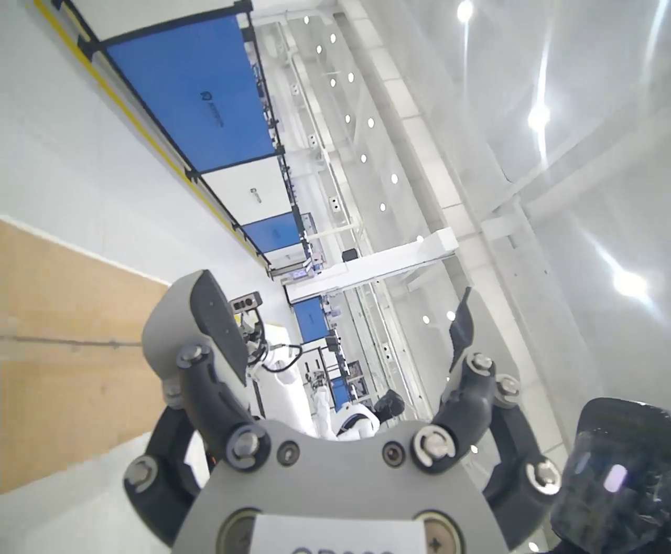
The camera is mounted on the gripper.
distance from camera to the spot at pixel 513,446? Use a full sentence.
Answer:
The depth of the spot at pixel 513,446 is 69 mm.
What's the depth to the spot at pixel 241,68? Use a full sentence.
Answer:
Looking through the camera, the spot at pixel 241,68 is about 1997 mm away.
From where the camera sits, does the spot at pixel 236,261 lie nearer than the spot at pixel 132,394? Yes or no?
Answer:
No
